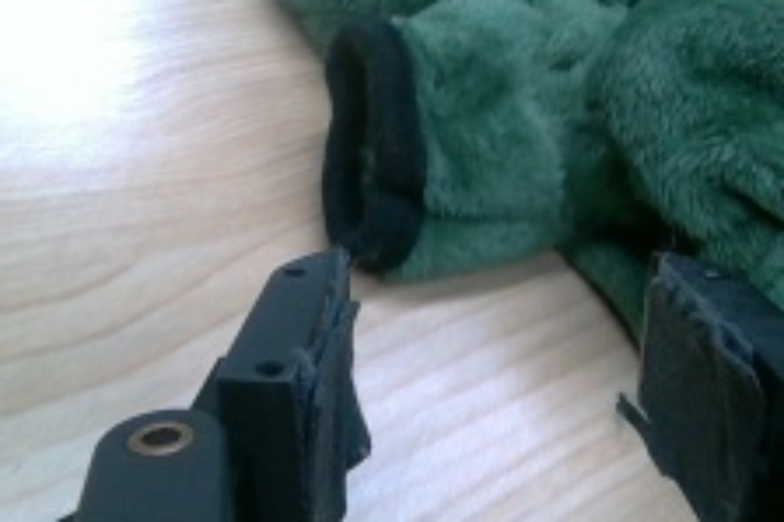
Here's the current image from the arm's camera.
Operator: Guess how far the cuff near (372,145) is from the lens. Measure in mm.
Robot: Approximately 154 millimetres.
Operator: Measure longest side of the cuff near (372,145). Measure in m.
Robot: 0.053 metres end to end.
